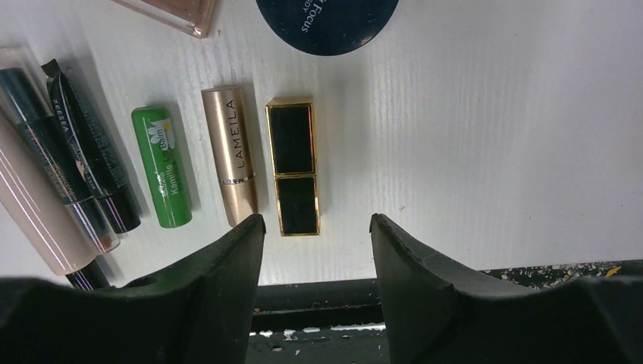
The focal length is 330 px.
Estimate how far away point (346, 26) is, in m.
0.140
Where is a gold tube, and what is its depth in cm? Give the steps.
Position in the image: (231, 155)
Opposite edges: (214, 159), (249, 152)
Apparent size = √((249 − 214)² + (159 − 152)²) = 36 px
True size ≈ 1.8 cm
Depth = focal length × true size ÷ apparent size = 330 × 1.8 ÷ 36 = 16.5 cm
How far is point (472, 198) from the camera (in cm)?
19.9
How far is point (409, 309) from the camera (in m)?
0.089
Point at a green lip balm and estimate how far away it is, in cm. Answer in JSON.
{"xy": [163, 167], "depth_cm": 17.7}
